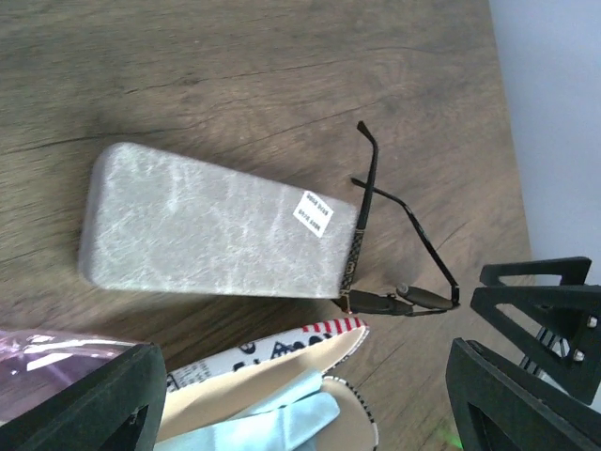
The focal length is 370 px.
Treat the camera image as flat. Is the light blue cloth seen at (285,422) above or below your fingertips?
below
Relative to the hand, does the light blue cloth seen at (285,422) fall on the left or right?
left
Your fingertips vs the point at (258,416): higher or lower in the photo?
higher
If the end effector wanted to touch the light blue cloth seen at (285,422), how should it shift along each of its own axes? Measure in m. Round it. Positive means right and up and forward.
-0.01, -0.14, 0.09
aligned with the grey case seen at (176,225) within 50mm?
no
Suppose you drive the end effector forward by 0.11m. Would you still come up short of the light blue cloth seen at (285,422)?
no
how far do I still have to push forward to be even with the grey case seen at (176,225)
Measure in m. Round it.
0.09
